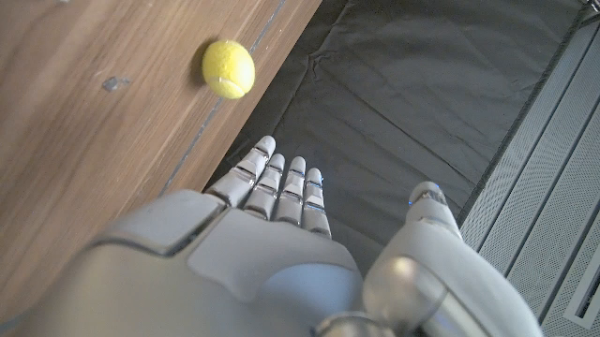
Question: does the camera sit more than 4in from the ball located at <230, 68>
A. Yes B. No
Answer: A. Yes

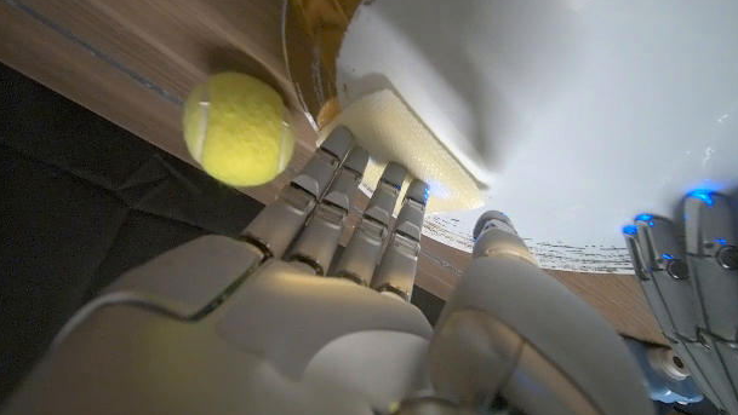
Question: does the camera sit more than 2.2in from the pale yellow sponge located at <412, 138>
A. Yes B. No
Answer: A. Yes

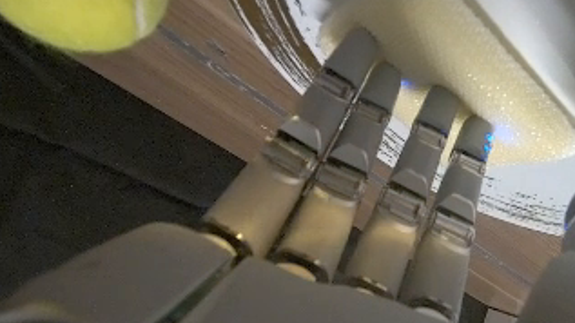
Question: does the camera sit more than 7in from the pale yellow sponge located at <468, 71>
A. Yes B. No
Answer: B. No

